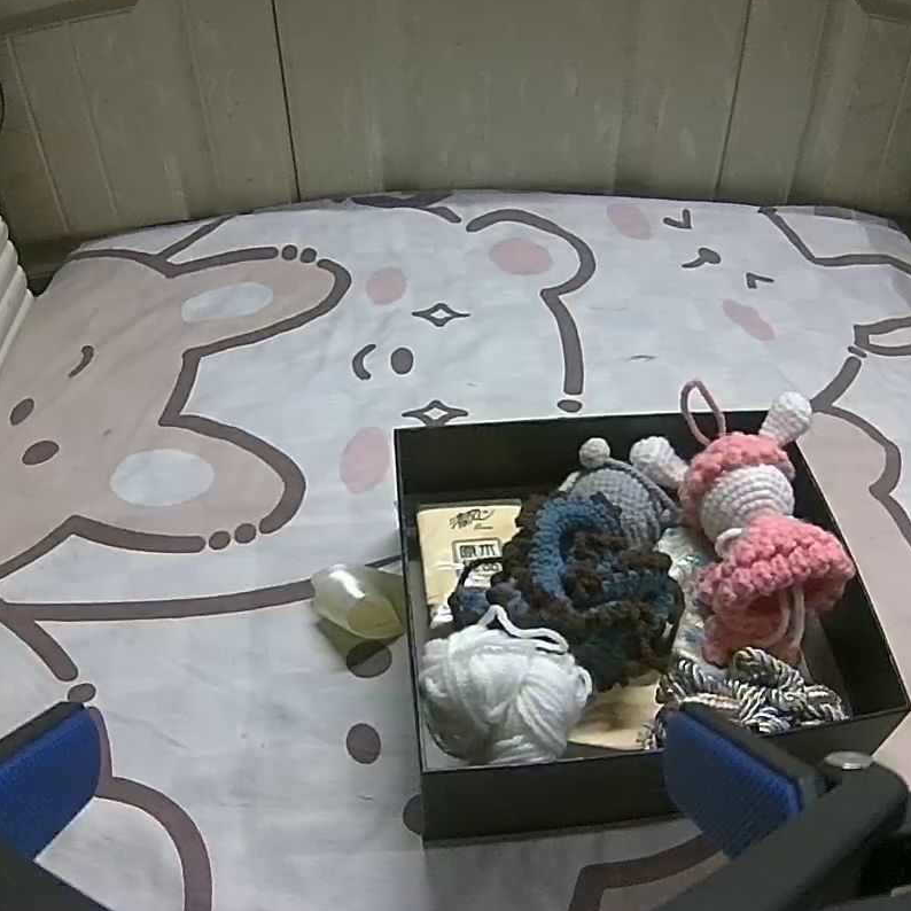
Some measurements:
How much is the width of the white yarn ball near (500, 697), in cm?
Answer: Something like 5.8 cm.
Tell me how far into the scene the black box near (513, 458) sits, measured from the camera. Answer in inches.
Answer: 16.3 in or so.
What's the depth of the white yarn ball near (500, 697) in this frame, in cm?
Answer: Around 28.8 cm.
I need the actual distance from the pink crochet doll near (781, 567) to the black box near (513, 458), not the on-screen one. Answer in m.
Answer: It's about 0.146 m.
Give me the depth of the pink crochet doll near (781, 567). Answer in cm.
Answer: It's roughly 31.3 cm from the lens.
